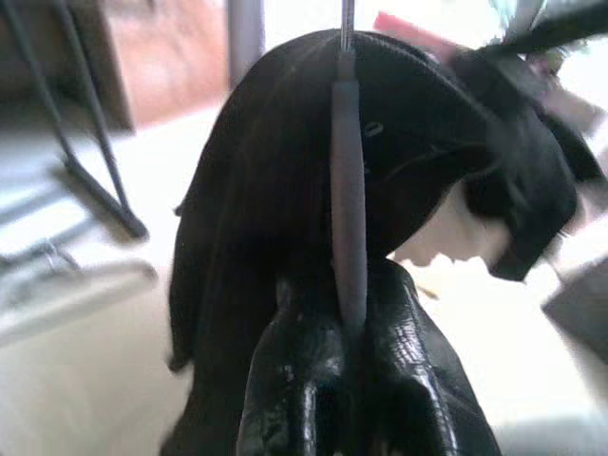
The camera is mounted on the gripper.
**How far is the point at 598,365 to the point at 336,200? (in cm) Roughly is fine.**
123 cm

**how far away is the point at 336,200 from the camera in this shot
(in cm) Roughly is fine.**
7 cm

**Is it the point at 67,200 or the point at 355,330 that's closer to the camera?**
the point at 355,330

